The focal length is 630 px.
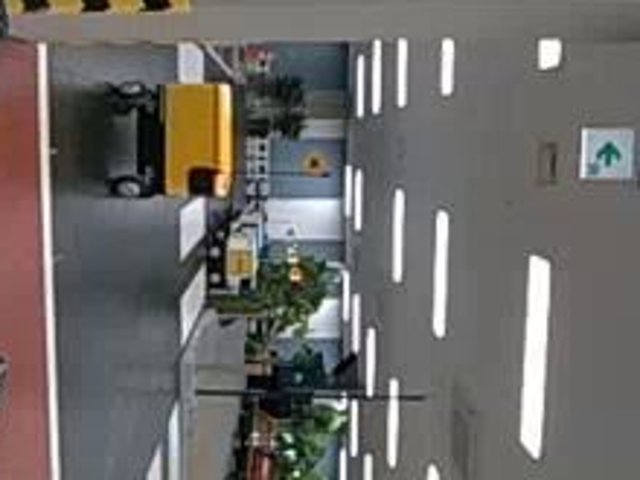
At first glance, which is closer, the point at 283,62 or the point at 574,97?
the point at 574,97

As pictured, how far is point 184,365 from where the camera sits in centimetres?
663.8

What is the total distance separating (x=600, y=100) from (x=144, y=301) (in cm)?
347.9

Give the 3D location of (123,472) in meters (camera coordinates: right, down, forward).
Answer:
(-1.361, 1.602, 4.324)

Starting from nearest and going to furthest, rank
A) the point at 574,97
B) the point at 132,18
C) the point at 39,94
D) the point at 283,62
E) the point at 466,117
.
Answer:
the point at 132,18 < the point at 39,94 < the point at 574,97 < the point at 466,117 < the point at 283,62

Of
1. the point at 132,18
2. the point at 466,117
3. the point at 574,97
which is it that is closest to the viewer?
the point at 132,18

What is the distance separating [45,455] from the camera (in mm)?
2940

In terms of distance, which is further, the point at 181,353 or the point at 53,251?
the point at 181,353

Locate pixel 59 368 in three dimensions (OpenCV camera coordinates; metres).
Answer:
(-1.323, 0.650, 3.119)

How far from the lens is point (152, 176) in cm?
395.5

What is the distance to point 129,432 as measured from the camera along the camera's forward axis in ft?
14.754

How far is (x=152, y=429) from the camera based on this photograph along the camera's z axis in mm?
5298

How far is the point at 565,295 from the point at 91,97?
9.643ft

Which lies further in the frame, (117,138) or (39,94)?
(117,138)

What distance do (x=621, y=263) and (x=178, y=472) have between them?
4751 mm

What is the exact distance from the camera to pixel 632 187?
3037 mm

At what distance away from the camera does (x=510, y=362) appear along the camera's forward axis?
4.677 meters

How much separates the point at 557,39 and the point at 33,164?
2.282 meters

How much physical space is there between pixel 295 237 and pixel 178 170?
18.918ft

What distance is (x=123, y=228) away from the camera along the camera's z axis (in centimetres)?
431.1

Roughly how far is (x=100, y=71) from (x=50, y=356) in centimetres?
172.3

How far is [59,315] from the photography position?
10.180 ft

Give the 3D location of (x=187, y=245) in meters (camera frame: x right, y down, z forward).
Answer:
(-1.505, 0.061, 7.022)
